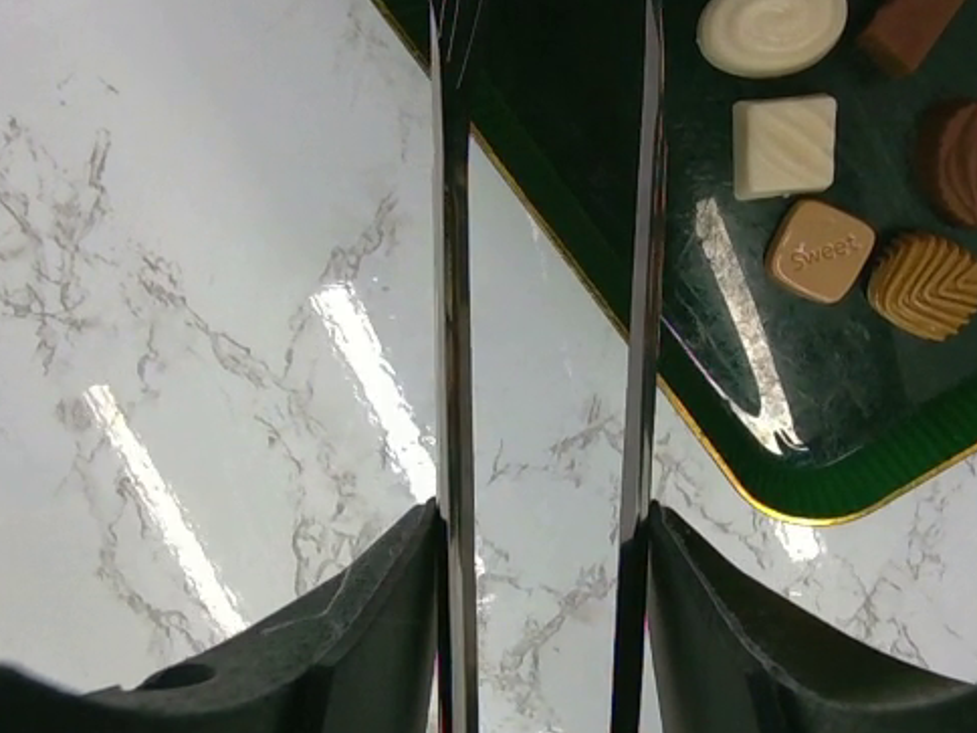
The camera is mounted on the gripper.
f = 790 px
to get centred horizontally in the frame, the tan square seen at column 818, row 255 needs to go left.
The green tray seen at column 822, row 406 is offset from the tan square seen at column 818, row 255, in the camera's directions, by 1 cm right, 4 cm down and 2 cm forward.
